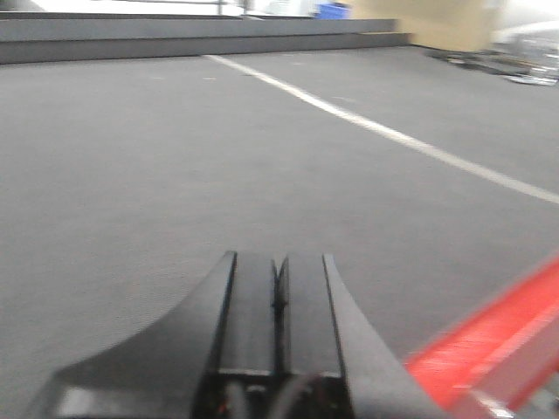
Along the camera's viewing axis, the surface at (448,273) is 36.3 cm out.
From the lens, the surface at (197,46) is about 108.1 cm away.
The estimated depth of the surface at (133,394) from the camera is 6.3 cm.
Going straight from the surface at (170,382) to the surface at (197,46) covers 109.7 cm.
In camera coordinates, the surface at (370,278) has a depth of 35.1 cm.
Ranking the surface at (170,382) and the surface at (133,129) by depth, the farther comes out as the surface at (133,129).
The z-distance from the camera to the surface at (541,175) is 59.7 cm.
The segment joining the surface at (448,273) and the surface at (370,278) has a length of 6.8 cm.
